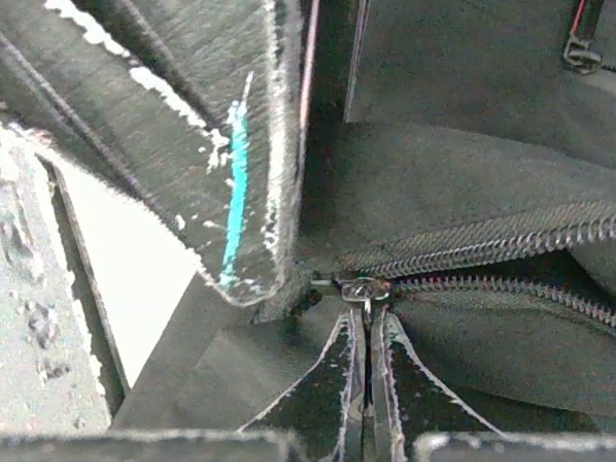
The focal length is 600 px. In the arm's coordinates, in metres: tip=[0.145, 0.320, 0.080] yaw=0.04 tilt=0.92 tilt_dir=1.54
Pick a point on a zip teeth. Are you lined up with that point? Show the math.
Zip teeth: pixel (455, 283)
Going straight down, the gripper lands at: (356, 311)
Gap right in the picture ≈ 0.022 m
Gap up in the picture ≈ 0.011 m
Picture right, in the arm's axes = (cos(yaw), sin(yaw)) = (cos(0.04), sin(0.04)) = (0.999, 0.040)
Picture up, in the arm's axes = (-sin(yaw), cos(yaw)) = (-0.040, 0.999)
Move = gap right × picture right + gap up × picture up = 0.022 × (0.999, 0.040) + 0.011 × (-0.040, 0.999) = (0.022, 0.012) m
Target = tip + move = (0.145, 0.320) + (0.022, 0.012) = (0.167, 0.332) m
Length of the move = √(0.022² + 0.012²) = 0.025 m
Lined up (within 0.02 m)? 0.025 ≥ 0.02, so no
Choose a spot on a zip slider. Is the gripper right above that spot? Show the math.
Zip slider: pixel (582, 61)
Going straight down, the gripper lands at: (356, 311)
Gap right in the picture ≈ 0.079 m
Gap up in the picture ≈ 0.089 m
Picture right, in the arm's axes = (cos(yaw), sin(yaw)) = (cos(0.04), sin(0.04)) = (0.999, 0.040)
Picture up, in the arm's axes = (-sin(yaw), cos(yaw)) = (-0.040, 0.999)
Move = gap right × picture right + gap up × picture up = 0.079 × (0.999, 0.040) + 0.089 × (-0.040, 0.999) = (0.075, 0.092) m
Target = tip + move = (0.145, 0.320) + (0.075, 0.092) = (0.220, 0.412) m
Length of the move = √(0.075² + 0.092²) = 0.119 m
Lined up (within 0.02 m)? 0.119 ≥ 0.02, so no
